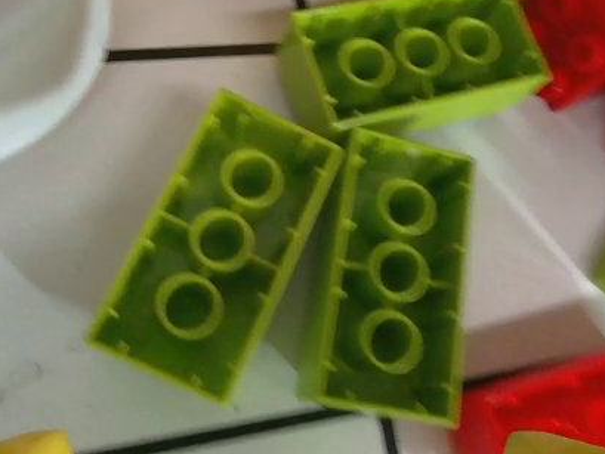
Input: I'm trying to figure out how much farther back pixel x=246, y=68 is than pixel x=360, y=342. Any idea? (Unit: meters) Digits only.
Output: 0.034
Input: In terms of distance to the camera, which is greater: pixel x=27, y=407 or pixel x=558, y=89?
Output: pixel x=558, y=89
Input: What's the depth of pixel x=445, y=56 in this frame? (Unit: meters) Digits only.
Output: 0.156
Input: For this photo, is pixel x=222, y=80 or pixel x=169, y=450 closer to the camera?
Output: pixel x=169, y=450
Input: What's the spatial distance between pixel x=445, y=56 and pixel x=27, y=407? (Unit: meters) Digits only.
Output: 0.134
